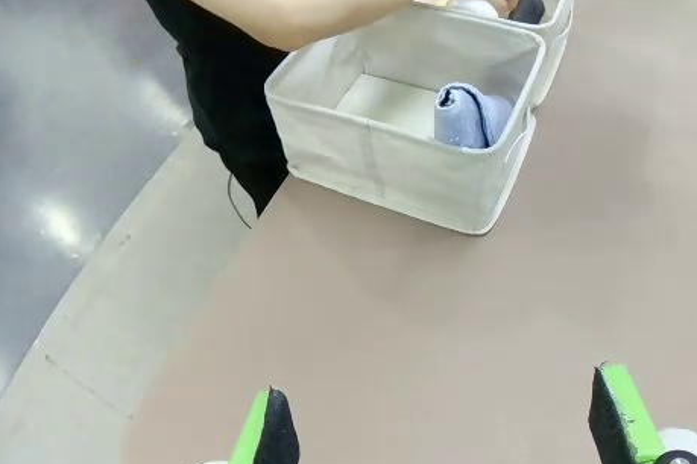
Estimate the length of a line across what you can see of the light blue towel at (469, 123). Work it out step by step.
True size ≈ 5.7 cm
Edge pixels: (464, 146), (478, 90)
Apparent size = √((478 - 464)² + (146 - 90)²) = 58 px
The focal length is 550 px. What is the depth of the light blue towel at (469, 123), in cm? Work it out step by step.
Distance from the camera = focal length · true size / apparent size = 550 · 5.7 / 58 = 54.1 cm
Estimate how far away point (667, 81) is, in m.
0.76
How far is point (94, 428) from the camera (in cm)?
140.5
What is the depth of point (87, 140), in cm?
207.9
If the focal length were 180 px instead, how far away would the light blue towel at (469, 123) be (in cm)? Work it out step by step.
Distance from the camera = focal length · true size / apparent size = 180 · 5.7 / 58 = 17.7 cm
